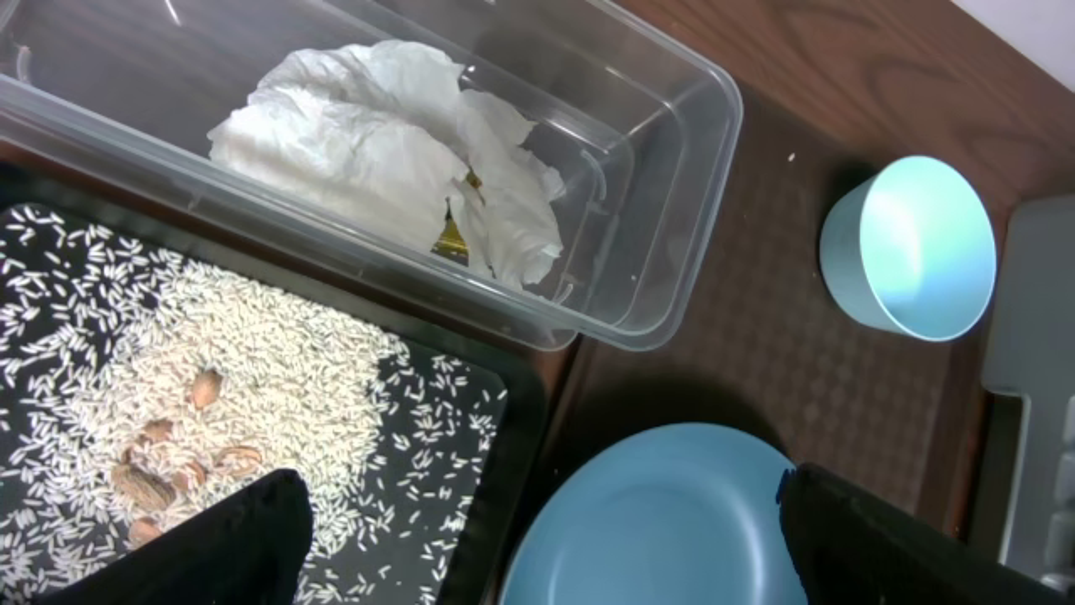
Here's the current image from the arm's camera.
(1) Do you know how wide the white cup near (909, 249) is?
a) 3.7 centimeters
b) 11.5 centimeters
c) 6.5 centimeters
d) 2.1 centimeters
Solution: b
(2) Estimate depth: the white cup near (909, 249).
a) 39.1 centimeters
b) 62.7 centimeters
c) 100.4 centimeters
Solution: a
